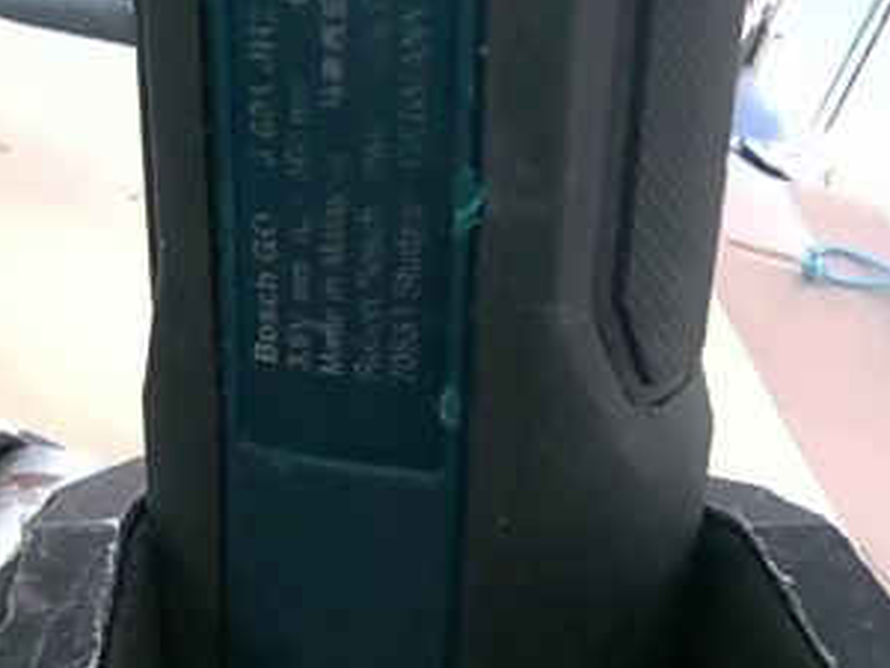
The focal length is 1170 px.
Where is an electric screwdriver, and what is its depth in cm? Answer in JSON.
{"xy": [440, 31], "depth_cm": 5.9}
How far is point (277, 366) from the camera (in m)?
0.066
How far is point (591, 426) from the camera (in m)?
0.066
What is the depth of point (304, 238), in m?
0.064
